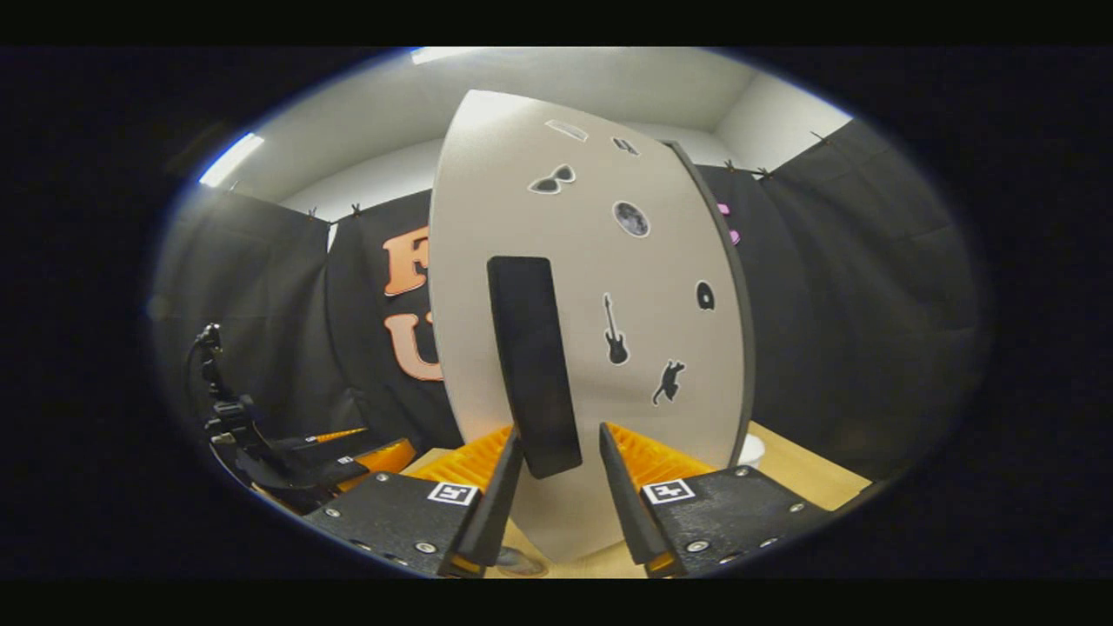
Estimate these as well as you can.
need width of the black handle
approximately 0.029 metres
Work out whether the white pot or the black handle is the more distant one.
the white pot
What's the 3D distance the white pot at (747, 448) to the black handle at (530, 349)?
approximately 0.342 metres
